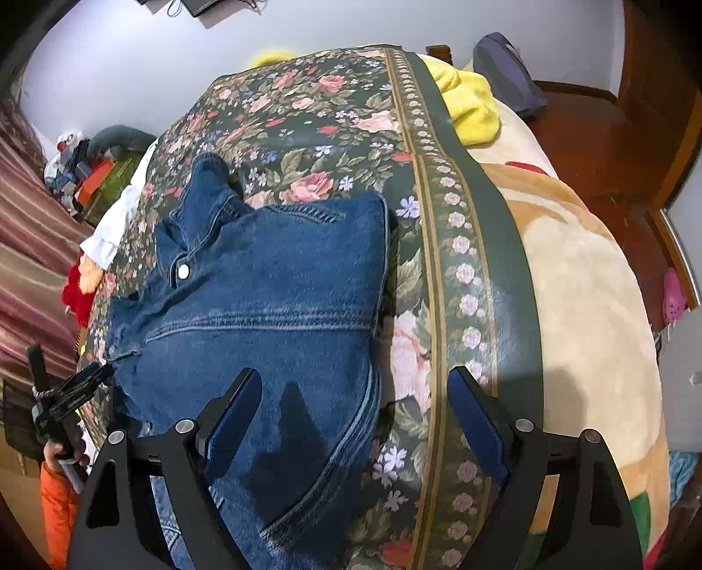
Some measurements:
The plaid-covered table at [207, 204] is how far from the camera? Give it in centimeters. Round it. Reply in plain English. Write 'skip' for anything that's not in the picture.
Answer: skip
